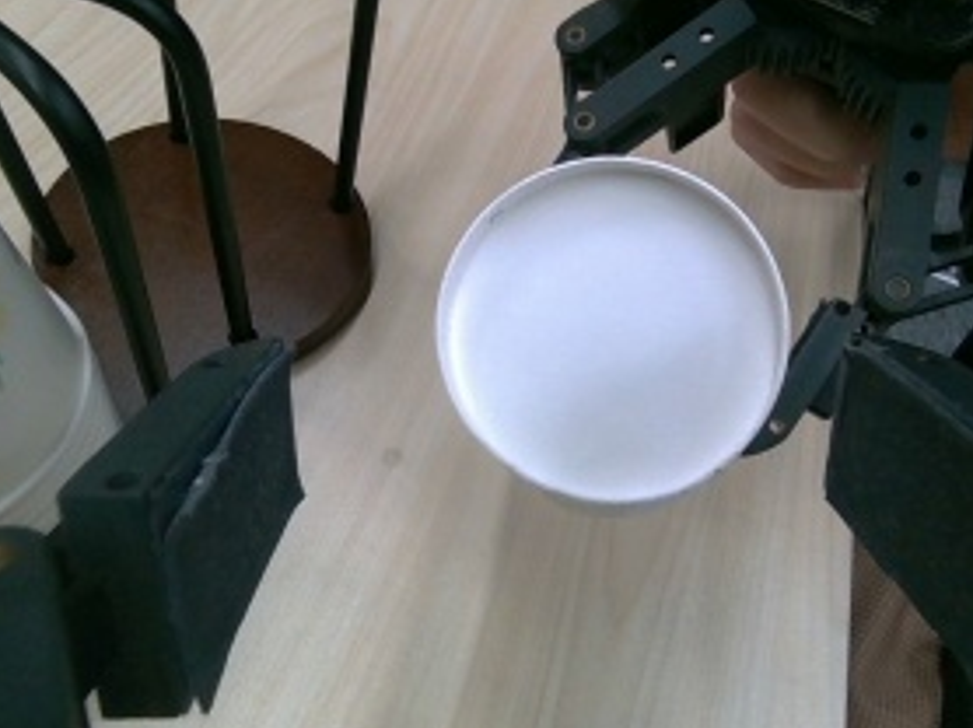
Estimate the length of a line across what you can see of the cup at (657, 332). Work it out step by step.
Actual size ≈ 5.3 cm
Edges: (439, 332), (785, 332)
Size in pixels = 785 - 439 = 346 px
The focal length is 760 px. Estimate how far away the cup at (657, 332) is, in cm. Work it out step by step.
Depth = focal length × actual size / size in pixels = 760 × 5.3 / 346 = 11.6 cm
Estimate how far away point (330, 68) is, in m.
0.327
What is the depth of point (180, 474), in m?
0.068
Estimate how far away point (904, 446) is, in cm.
8.0
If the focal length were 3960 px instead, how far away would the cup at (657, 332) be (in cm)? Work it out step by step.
Depth = focal length × actual size / size in pixels = 3960 × 5.3 / 346 = 60.7 cm
